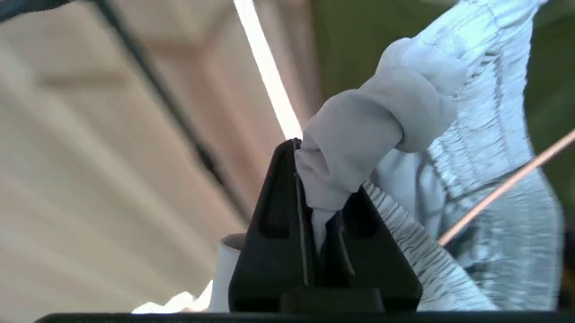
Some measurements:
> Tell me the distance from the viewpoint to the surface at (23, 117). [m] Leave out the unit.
0.509
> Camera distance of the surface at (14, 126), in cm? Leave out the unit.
51.5
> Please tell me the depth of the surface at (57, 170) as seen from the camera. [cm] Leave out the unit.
60.1
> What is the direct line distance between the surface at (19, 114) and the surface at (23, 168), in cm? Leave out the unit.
13.7
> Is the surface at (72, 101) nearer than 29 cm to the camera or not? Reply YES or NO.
NO
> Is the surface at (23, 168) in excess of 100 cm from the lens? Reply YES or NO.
NO
